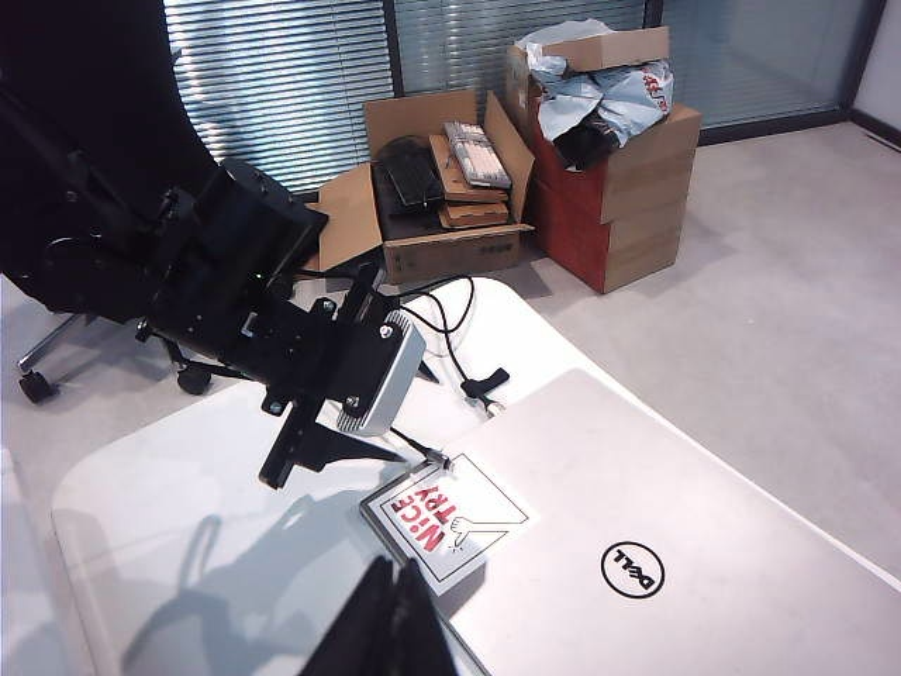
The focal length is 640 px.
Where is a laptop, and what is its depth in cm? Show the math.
Position in the image: (642, 559)
Edge pixels: (370, 523), (808, 523)
Apparent span = 808 - 370 = 438 px
Actual span ≈ 29.9 cm
Depth = focal length × actual span / apparent span = 640 × 29.9 / 438 = 43.7 cm
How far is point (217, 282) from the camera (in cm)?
38.0
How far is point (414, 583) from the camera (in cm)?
9.0
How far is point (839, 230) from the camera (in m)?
2.002
